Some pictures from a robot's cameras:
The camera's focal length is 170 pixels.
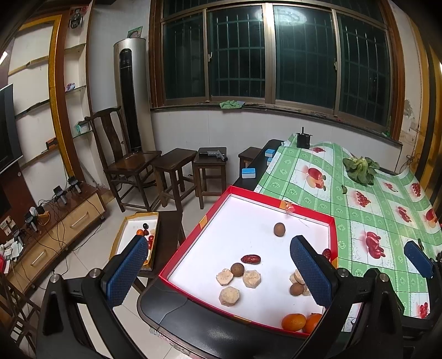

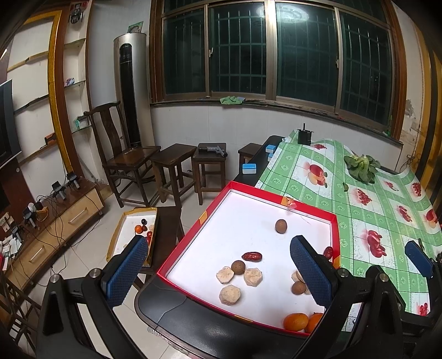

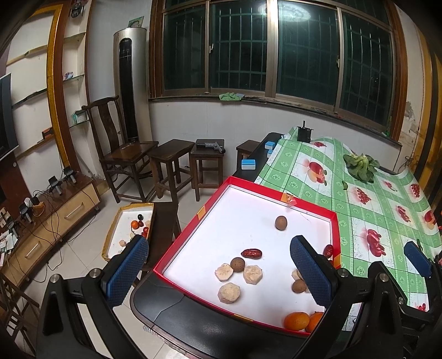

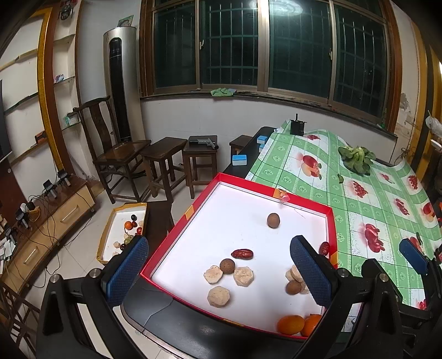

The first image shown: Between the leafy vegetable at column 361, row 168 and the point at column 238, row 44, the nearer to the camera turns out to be the leafy vegetable at column 361, row 168.
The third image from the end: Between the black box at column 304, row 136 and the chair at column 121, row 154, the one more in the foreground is the black box.
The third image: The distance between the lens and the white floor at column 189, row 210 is 1.419 m.
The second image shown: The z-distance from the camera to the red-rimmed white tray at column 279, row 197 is 0.348 m.
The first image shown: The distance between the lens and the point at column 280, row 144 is 0.763 m.
